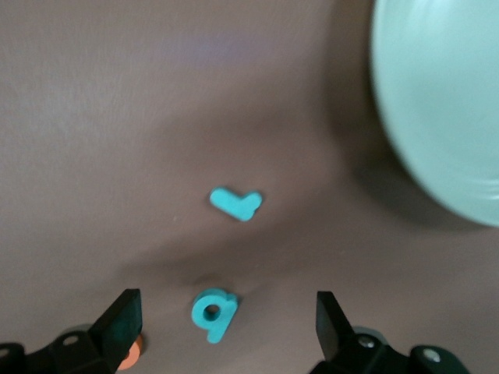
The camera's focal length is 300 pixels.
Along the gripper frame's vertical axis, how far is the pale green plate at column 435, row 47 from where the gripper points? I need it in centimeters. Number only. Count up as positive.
+13.3
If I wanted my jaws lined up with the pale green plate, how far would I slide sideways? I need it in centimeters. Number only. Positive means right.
+10.7
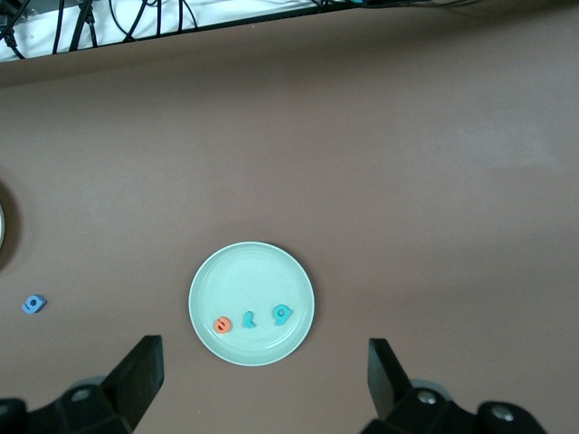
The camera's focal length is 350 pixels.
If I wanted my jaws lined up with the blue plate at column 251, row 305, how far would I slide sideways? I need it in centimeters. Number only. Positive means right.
-5.1
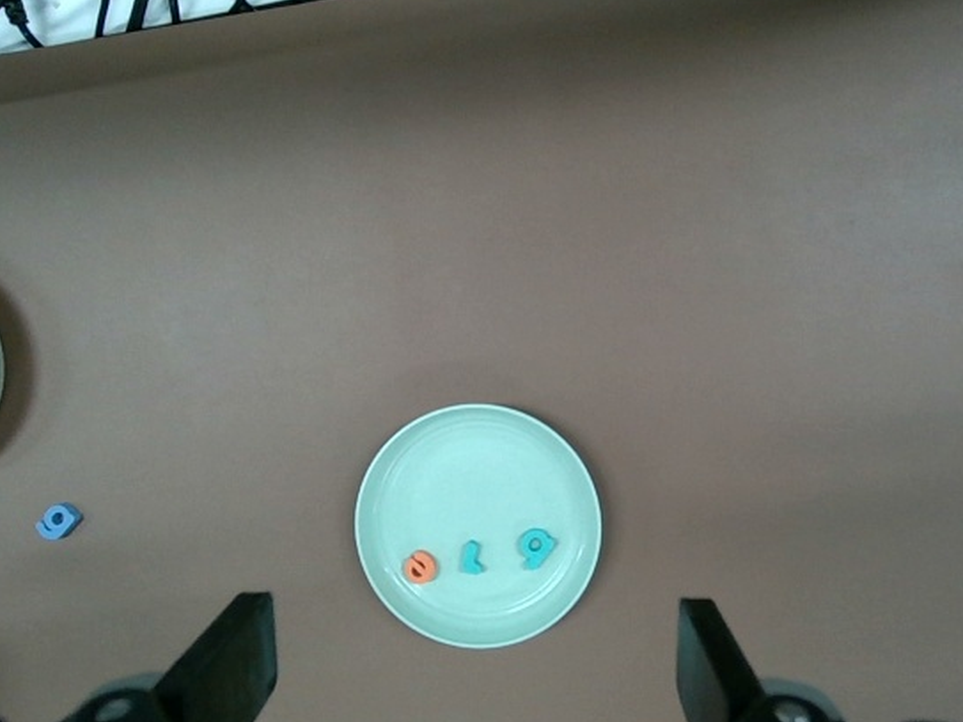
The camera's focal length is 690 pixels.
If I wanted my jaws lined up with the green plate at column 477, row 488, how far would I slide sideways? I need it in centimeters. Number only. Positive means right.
-2.7
